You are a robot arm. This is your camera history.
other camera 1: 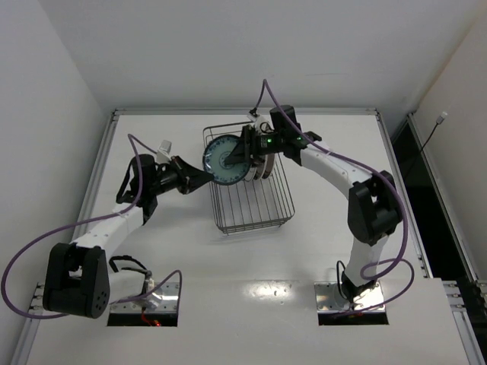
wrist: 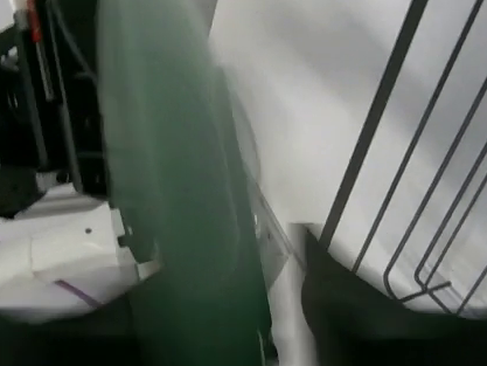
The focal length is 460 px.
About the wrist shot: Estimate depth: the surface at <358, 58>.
~39.6 centimeters
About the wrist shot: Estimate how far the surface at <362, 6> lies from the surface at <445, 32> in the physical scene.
~9.1 centimeters
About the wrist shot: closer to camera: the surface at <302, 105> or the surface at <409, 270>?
The surface at <409, 270>
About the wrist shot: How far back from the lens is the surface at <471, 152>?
~31.0 centimeters
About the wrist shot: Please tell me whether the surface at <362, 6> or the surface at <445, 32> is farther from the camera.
The surface at <362, 6>
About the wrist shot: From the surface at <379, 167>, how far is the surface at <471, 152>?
~9.0 centimeters
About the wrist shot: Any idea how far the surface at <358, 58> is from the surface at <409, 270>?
~18.5 centimeters
